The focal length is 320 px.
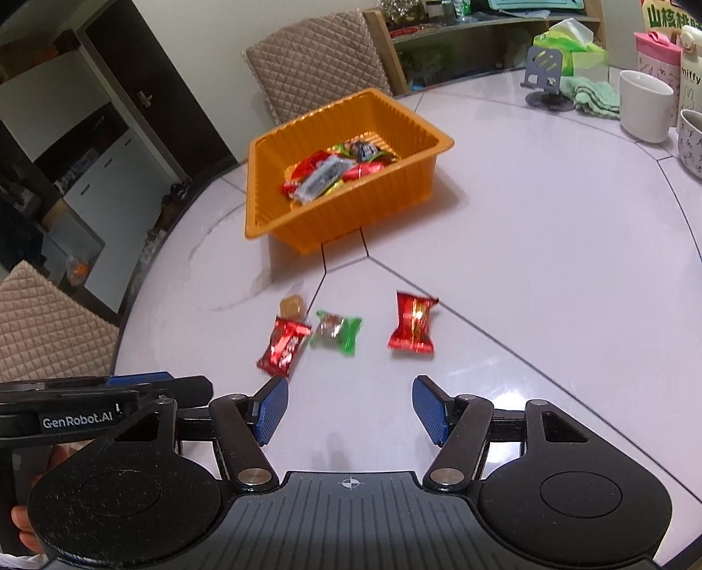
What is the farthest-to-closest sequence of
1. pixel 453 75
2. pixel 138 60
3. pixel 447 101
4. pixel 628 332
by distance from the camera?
1. pixel 138 60
2. pixel 453 75
3. pixel 447 101
4. pixel 628 332

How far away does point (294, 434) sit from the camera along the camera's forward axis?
239 mm

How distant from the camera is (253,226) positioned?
0.986 feet

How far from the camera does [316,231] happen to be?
0.33m

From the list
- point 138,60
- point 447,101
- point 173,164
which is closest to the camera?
point 447,101

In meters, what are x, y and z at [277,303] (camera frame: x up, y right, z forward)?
(0.000, -0.074, 0.326)

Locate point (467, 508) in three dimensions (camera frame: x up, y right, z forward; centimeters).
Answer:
(-3.6, 2.1, 4.7)

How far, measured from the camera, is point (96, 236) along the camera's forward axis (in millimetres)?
1728

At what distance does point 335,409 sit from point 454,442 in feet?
0.59

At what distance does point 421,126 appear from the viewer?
306 millimetres

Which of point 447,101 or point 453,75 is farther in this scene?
point 453,75

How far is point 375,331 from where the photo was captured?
0.874 feet

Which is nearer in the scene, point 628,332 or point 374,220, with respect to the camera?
point 628,332

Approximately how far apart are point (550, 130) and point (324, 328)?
395 mm

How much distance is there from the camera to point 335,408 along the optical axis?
240 mm

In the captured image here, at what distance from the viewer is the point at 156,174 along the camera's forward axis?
2.50 meters

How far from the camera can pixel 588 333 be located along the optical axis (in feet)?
0.64

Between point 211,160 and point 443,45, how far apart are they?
97.59 inches

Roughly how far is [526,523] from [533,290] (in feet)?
0.75

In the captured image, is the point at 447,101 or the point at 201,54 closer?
the point at 447,101

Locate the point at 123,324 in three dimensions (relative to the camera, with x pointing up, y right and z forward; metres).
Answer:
(-0.034, -0.364, 0.435)

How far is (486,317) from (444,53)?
1.39 m

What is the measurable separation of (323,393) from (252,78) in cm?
136.1
